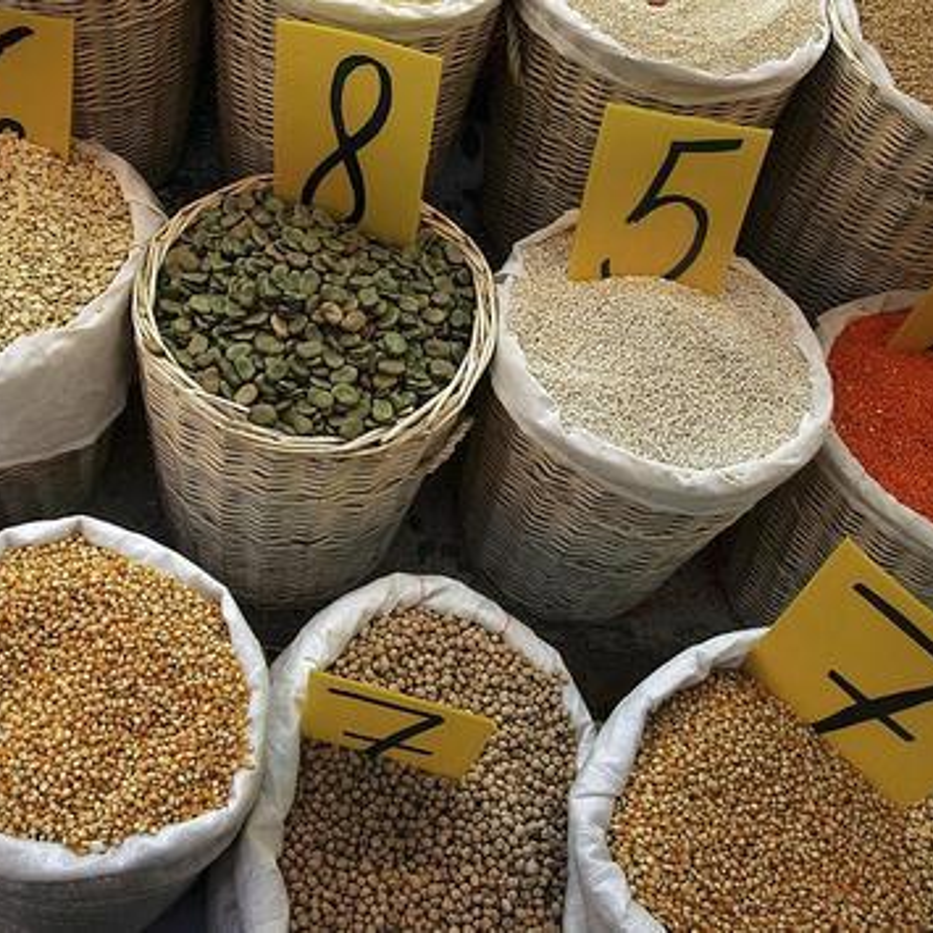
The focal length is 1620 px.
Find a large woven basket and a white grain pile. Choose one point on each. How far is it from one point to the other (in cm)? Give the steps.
Large woven basket: at (279, 477), depth ≈ 154.3 cm
White grain pile: at (663, 361), depth ≈ 163.4 cm
Difference in the image plane ≈ 40.1 cm
Depth difference = 163.4 − 154.3 = 9.1 cm
Total distance = √(difference in the image plane² + depth difference²) = √(40.1² + 9.1²) = 41.1 cm
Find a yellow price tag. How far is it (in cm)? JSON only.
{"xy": [887, 679], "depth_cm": 142.1}
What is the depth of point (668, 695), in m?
1.523
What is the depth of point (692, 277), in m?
1.693
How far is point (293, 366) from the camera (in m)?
1.559
